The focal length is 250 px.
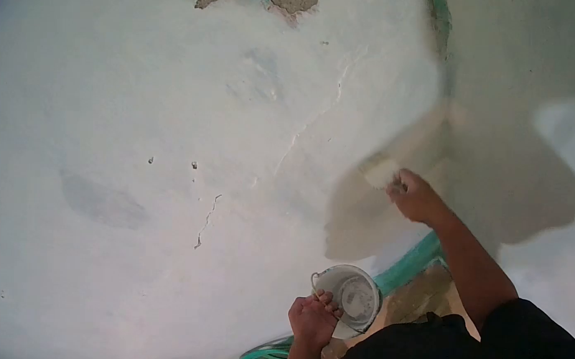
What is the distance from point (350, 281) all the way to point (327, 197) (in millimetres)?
311

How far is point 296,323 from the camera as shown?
0.414 m

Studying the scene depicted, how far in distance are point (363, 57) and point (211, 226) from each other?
388mm

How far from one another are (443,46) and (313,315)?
569 millimetres

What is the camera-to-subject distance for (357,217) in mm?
645

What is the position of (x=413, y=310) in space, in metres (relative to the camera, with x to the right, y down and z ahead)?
(0.994, 1.037, 1.647)

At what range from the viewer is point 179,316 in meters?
0.606

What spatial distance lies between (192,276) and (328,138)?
417mm

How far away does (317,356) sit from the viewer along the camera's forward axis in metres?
0.394

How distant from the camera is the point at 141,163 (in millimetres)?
317

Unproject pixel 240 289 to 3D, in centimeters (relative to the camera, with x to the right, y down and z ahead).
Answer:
(-14.1, 30.6, 66.0)

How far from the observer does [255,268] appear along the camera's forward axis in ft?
2.040

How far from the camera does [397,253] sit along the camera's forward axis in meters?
1.056

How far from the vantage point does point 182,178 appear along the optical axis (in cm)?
36.5

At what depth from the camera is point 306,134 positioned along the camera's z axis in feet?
1.340

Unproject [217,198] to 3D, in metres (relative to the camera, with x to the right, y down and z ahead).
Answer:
(-0.120, 0.030, 0.420)
